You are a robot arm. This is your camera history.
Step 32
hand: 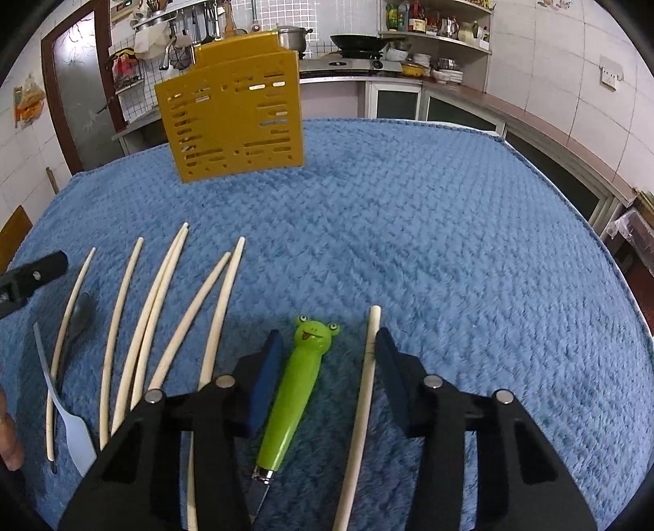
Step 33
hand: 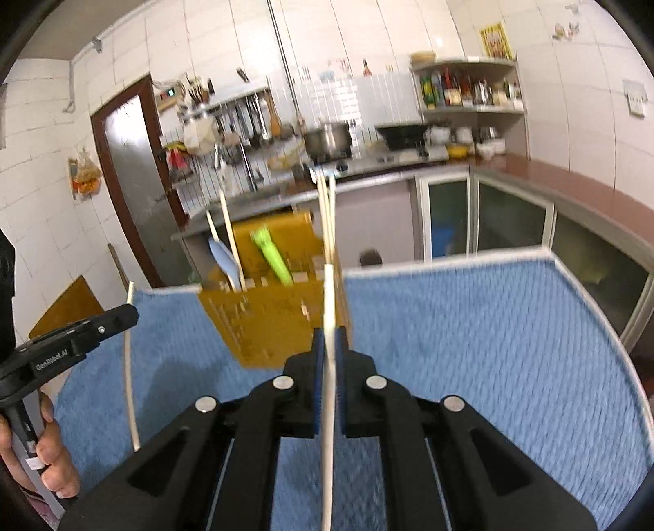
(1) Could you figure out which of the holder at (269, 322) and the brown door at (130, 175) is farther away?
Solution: The brown door
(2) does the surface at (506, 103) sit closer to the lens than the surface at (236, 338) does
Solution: No
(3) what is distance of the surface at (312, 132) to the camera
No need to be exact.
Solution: 44 inches
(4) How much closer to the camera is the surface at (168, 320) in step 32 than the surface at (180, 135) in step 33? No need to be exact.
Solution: 46 inches
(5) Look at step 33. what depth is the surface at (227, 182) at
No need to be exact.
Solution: 57 inches
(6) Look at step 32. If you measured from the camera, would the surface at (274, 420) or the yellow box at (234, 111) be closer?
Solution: The surface at (274, 420)
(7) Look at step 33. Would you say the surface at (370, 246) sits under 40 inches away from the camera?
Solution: No
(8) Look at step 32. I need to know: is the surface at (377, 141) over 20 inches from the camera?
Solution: No
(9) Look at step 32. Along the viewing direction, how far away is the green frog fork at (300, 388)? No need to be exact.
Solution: 4 inches
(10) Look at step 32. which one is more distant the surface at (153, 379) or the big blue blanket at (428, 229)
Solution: The big blue blanket at (428, 229)
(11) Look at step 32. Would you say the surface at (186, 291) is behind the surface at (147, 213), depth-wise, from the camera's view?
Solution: No
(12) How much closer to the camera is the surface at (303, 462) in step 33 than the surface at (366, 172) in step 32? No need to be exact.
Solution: 2 inches
